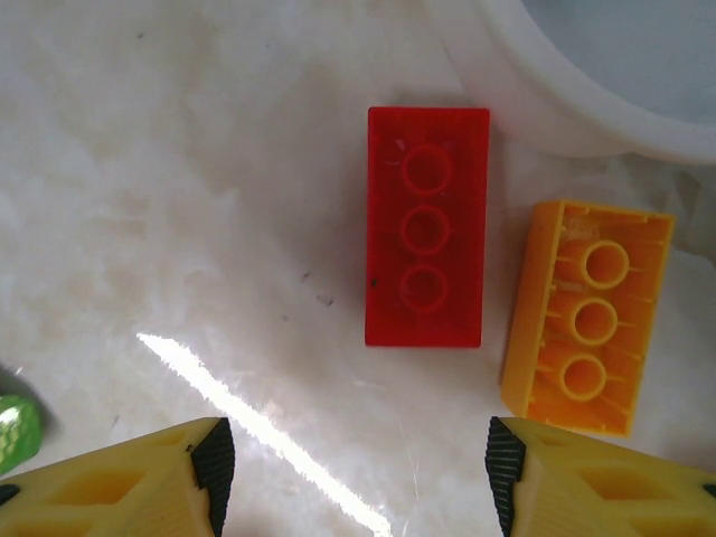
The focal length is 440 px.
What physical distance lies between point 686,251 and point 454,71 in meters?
0.094

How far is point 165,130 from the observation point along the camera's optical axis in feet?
0.450

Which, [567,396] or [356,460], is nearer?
[567,396]

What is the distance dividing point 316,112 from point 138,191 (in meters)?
0.062

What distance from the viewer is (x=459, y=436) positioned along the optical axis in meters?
0.147

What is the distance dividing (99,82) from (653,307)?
0.177m

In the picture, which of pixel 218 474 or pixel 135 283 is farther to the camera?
pixel 135 283

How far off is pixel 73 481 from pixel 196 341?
79 mm

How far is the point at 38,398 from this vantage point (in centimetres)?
14.5

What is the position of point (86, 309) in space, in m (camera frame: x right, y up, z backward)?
(-0.089, -0.012, -0.143)

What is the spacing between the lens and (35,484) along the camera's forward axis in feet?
0.209

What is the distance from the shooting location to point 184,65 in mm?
135

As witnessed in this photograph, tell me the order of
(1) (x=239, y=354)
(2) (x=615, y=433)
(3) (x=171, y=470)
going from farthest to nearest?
1. (1) (x=239, y=354)
2. (2) (x=615, y=433)
3. (3) (x=171, y=470)

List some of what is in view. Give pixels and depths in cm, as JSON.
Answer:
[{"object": "red brick", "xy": [427, 227], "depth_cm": 12.0}, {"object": "orange-yellow brick", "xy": [589, 319], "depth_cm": 12.5}]

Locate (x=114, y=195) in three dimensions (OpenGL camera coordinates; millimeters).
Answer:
(-78, 25, -139)

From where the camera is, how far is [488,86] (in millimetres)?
136

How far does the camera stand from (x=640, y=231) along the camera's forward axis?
0.123 meters

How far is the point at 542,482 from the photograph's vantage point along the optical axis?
68mm
